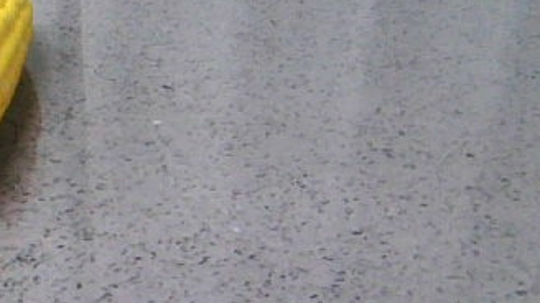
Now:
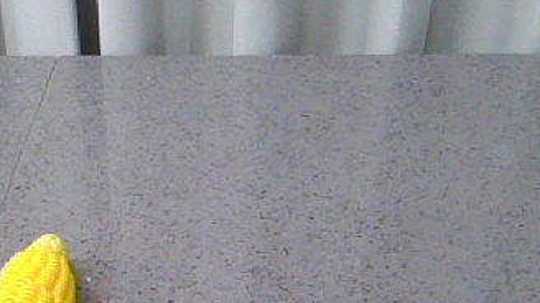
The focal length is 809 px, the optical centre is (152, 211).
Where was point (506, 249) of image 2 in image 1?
[516, 22]
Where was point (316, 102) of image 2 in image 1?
out of view
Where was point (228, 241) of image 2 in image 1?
[208, 15]
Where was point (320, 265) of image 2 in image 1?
[311, 32]
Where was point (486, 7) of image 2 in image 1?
out of view
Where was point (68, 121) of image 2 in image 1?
out of view
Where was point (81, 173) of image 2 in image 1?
out of view
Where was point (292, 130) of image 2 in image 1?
out of view
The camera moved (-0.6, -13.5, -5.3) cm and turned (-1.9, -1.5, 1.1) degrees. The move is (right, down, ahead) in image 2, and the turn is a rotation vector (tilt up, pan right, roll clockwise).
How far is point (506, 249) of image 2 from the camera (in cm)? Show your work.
In image 1: (516, 22)
Lens distortion: small
Without the rotation = (516, 22) rotated by (1.9, 1.5, -1.1) degrees = (541, -16)
Shift in y = -16 - 249 = -265 px
Pixels from centre = -16 - 211 = -227 px
Depth = (focal length · move down - pixels from centre · move ahead) / shift = (809 · (-13.5) - (-227) · (-5.3)) / (-265) = (-10921.5 - 1203.1) / (-265) = -12124.6 / (-265) = 45.8 cm
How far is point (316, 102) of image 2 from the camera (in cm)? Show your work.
In image 1: out of view, so can't triangulate
Depth by eye ≈ 61.5 cm
